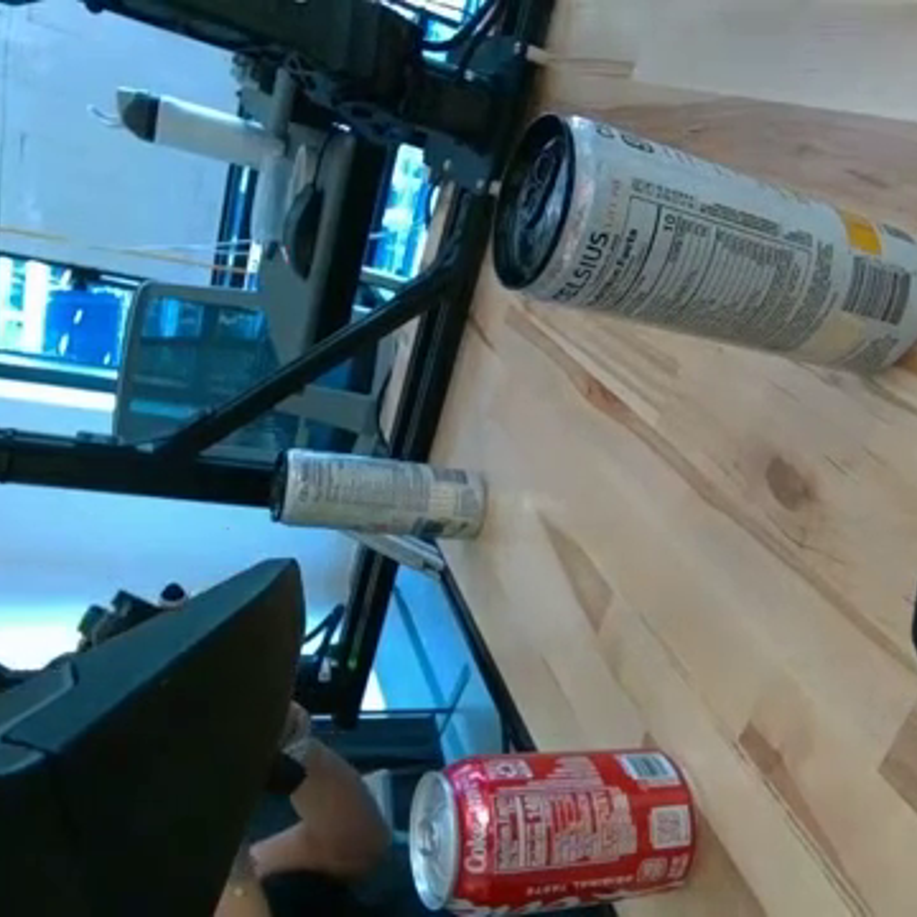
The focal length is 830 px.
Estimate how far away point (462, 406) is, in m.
0.741
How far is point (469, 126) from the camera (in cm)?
67.7
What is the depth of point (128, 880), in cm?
6.8
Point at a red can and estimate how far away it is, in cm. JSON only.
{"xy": [548, 831], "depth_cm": 34.8}
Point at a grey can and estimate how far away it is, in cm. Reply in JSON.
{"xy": [645, 238], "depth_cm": 24.9}
